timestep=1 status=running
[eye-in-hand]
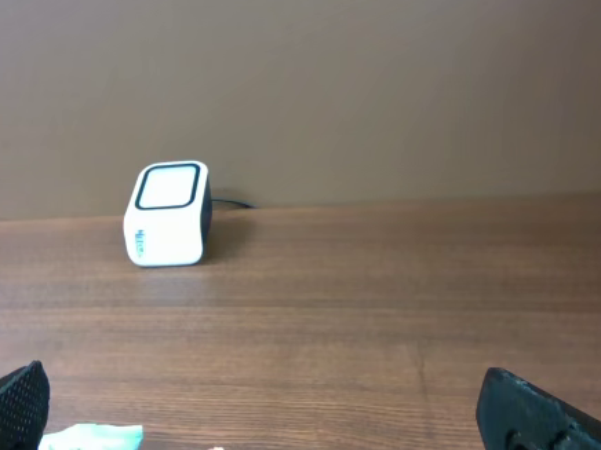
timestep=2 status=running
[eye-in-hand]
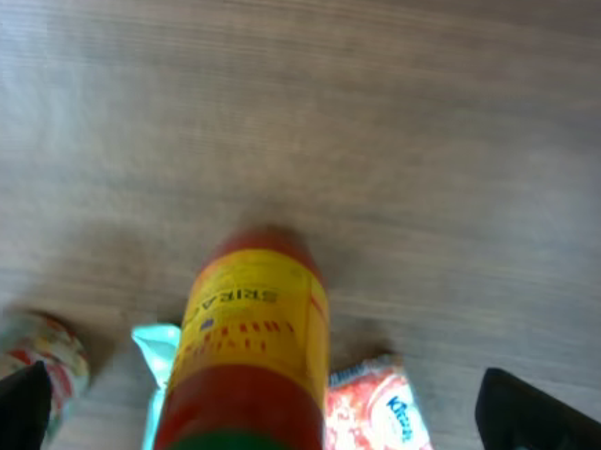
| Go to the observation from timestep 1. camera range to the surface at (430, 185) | 24.4 in |
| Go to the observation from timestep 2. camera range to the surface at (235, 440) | 3.9 in |
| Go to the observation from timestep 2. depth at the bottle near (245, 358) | 4.8 in |
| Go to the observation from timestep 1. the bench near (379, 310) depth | 16.4 in |
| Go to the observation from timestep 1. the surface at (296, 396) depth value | 13.0 in |
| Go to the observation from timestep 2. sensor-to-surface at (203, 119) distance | 8.5 in |
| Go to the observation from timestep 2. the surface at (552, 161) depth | 9.0 in |
